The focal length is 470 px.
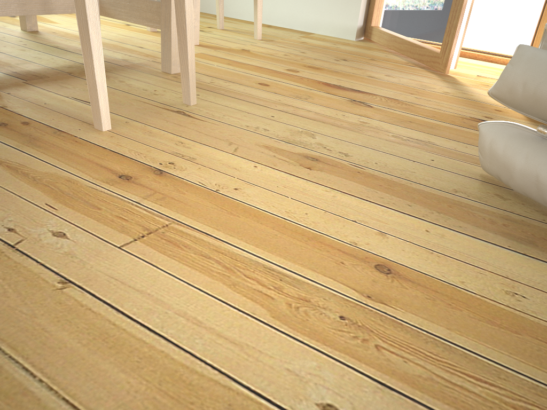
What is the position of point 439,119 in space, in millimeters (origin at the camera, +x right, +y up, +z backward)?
(531, 228, -1510)

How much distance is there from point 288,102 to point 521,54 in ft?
2.34

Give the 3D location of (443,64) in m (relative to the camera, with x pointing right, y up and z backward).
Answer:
(0.76, 0.56, -2.12)

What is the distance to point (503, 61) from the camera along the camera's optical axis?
2.56 m

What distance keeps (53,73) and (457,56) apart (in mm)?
1649

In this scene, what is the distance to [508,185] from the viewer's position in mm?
1013

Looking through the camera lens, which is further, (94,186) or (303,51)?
(303,51)

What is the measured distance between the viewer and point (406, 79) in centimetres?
200

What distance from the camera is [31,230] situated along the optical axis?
2.43 ft

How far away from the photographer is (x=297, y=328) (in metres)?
0.60

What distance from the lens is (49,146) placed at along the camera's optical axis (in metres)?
1.03

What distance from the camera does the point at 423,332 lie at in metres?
0.62

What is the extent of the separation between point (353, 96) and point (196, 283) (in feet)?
3.84

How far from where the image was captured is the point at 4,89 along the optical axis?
1.36 metres

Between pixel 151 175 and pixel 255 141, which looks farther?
pixel 255 141

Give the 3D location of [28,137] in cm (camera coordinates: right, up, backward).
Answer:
(-55, 12, -107)

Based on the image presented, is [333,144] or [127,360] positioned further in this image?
[333,144]

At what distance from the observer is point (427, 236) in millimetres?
841

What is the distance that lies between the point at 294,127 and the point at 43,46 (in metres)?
1.23

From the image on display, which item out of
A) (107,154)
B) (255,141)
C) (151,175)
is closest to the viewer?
(151,175)

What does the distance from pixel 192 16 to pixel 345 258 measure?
87 centimetres

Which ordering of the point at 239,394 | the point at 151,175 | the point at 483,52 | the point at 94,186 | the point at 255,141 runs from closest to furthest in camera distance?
the point at 239,394
the point at 94,186
the point at 151,175
the point at 255,141
the point at 483,52

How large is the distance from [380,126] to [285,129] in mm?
299
